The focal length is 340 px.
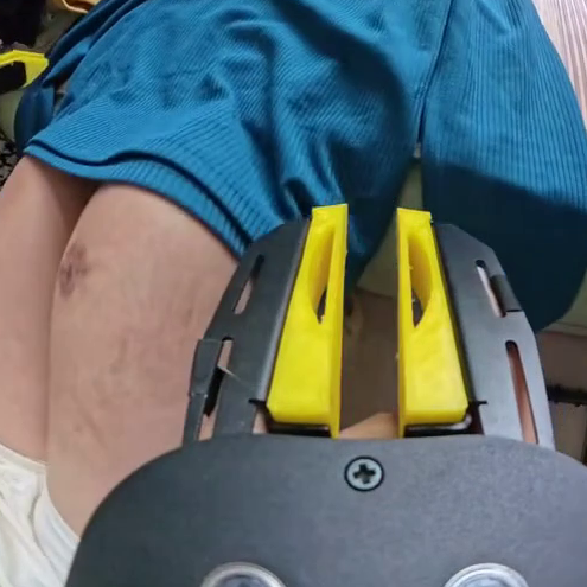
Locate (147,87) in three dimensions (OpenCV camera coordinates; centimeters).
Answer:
(-15.7, -19.1, 28.2)

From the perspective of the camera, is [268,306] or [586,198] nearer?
[268,306]

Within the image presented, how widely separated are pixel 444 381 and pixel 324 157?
0.20 m

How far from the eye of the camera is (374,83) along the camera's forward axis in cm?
21.4

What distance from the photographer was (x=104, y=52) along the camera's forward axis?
0.957 feet

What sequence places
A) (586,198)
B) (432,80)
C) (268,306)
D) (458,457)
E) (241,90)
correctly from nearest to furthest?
(458,457) → (268,306) → (586,198) → (432,80) → (241,90)

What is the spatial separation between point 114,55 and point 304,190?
0.950 feet

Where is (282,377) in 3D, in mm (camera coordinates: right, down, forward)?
(-3, 18, 72)

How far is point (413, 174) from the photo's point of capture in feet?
0.70

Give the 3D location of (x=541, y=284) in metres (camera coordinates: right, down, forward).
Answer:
(0.189, 0.001, 0.212)

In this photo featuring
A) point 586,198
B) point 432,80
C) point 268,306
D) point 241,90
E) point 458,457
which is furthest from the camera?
point 241,90

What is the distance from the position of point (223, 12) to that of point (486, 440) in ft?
1.36

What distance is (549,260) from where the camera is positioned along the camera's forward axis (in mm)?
197

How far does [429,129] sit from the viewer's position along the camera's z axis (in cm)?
20.0

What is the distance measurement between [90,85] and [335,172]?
0.29 metres

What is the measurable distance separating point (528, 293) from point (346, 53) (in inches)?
9.91

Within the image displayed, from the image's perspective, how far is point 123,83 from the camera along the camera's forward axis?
289 mm

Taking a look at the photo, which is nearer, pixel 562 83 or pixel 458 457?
pixel 458 457

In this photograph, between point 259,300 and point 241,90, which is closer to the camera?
point 259,300

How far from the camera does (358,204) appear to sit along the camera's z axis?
233mm

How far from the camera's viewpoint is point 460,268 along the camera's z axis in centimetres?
8.2

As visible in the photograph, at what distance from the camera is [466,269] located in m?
0.08

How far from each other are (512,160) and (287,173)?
164mm
